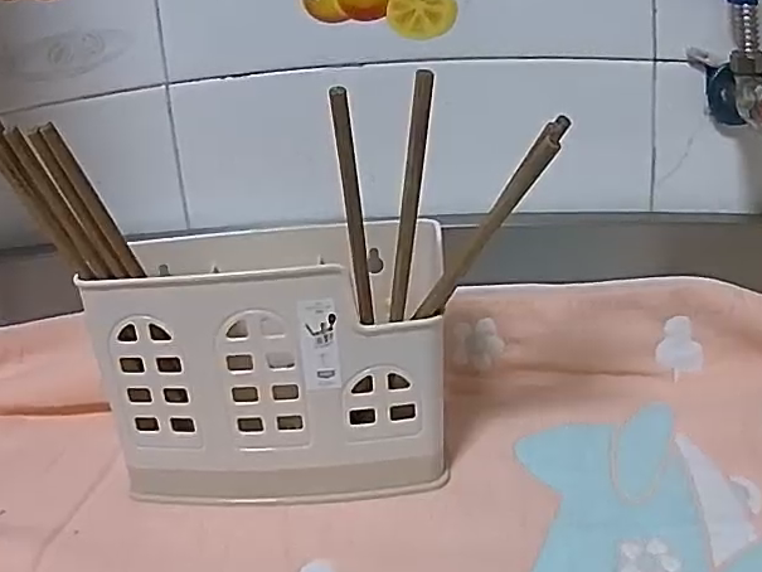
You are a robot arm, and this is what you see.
> Can I get the width of the cream plastic utensil holder in m?
0.19 m
> Depth of the cream plastic utensil holder from the viewer in m?
0.41 m
